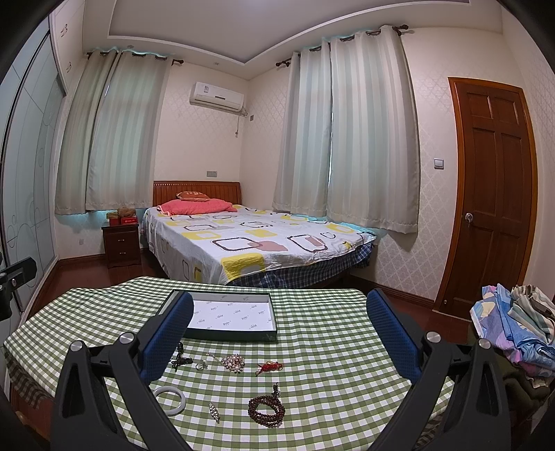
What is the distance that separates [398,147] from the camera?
1486mm

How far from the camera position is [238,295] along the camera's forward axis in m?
0.677

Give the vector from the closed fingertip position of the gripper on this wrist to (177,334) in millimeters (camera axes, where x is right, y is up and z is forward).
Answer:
(-52, -14, -41)

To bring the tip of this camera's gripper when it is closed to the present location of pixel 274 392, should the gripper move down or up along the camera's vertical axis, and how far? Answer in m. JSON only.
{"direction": "down", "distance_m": 0.270}

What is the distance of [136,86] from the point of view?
5.789 feet

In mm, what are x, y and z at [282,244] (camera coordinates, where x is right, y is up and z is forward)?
(12, -65, 1239)

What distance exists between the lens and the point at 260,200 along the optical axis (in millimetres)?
3012

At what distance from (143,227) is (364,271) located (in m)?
2.613

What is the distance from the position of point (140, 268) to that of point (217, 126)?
2.304m

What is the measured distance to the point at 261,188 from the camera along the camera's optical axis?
9.822ft

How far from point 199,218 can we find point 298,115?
5.243ft

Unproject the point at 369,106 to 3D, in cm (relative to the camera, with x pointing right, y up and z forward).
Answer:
(83.3, 118.0, 159.7)

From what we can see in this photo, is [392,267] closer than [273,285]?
No

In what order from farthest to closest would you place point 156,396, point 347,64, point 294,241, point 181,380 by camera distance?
1. point 347,64
2. point 294,241
3. point 181,380
4. point 156,396

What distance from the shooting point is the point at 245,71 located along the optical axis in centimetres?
269.0

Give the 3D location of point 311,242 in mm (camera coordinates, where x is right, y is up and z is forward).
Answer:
(213, -59, 1425)

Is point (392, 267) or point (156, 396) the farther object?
point (392, 267)

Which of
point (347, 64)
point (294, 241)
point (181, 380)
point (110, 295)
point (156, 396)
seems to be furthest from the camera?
point (347, 64)

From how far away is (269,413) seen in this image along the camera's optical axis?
276mm

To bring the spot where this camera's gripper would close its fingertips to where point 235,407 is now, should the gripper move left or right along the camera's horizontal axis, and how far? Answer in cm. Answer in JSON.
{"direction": "left", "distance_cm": 8.2}

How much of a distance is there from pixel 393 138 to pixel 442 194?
2.074 ft

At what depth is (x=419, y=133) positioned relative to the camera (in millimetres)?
1405

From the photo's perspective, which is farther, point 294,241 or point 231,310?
point 294,241

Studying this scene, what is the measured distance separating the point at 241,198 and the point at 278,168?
1053mm

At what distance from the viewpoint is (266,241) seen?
124.1 centimetres

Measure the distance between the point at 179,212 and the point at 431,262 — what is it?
100.81 inches

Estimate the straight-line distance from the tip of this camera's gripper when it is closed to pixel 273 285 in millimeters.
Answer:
901
